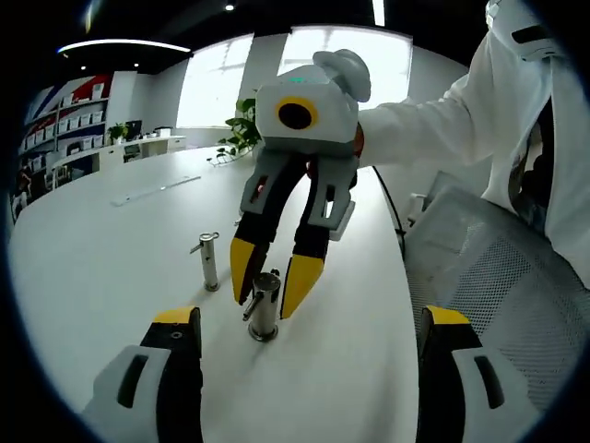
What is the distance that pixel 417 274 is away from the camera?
0.975 feet

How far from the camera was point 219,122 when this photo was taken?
2825mm

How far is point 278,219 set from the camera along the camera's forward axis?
15.8 centimetres

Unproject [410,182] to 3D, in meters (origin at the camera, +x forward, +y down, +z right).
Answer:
(2.164, -0.553, 1.294)

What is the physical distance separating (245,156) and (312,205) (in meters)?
0.97

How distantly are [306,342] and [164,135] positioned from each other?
4133mm

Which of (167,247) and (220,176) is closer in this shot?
(167,247)

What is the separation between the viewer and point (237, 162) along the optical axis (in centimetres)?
80.4

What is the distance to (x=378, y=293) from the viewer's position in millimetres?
230

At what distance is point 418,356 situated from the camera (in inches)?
5.60

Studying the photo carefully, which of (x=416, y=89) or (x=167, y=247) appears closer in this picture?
(x=167, y=247)

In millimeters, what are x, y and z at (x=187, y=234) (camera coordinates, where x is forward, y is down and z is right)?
(260, 13, -184)

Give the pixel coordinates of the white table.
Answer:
(111, 249)

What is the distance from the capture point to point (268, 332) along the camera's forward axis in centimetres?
14.8

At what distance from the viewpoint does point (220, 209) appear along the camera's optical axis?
360mm

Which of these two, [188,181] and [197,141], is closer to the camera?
[188,181]

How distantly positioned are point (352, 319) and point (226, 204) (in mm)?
329

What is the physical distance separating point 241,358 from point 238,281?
6.7 cm
